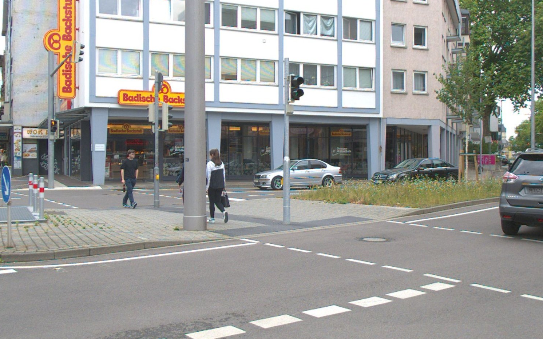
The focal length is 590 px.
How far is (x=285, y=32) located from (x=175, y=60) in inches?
268

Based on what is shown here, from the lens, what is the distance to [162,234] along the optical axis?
11.5 meters

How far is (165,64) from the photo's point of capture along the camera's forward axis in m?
30.9

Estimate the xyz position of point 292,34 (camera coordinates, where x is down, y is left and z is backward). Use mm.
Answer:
(-7599, -1254, -34432)

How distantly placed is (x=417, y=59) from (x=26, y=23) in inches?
1065

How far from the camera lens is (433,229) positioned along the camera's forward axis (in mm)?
12732

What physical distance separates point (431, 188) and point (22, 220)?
1225cm

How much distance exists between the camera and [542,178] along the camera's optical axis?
10.7m

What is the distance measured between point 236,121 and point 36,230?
24495mm

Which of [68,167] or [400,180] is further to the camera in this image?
[68,167]

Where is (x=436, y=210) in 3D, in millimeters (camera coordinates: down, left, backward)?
(1086, -4539, -16331)

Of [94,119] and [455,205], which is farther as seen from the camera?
[94,119]

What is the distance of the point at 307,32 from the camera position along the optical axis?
34.4m

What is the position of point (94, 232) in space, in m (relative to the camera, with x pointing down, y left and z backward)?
(1.19, 3.51, -11.58)

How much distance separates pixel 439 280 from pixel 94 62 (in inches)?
983

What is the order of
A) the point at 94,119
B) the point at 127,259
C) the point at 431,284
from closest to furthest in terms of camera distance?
the point at 431,284, the point at 127,259, the point at 94,119

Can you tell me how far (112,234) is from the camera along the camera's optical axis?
1121 centimetres

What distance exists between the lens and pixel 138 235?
1119 centimetres

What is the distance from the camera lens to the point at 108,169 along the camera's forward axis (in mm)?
34328

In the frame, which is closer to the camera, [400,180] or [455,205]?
[455,205]

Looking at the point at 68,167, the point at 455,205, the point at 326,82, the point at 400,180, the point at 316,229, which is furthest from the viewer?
the point at 68,167

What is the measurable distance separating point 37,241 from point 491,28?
73.5 metres

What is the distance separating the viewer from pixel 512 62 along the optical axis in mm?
71756
